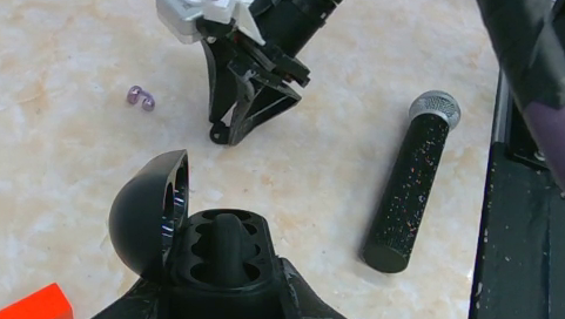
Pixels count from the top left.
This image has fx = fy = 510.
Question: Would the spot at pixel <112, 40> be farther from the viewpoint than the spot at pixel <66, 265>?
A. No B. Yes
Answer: B. Yes

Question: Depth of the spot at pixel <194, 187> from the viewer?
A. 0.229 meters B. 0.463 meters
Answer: B. 0.463 meters

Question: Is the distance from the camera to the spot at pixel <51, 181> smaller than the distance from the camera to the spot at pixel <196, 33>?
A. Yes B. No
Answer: B. No

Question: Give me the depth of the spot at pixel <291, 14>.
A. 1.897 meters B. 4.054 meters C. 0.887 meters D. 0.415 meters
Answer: D. 0.415 meters

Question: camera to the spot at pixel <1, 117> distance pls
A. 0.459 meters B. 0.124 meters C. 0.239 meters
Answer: A. 0.459 meters

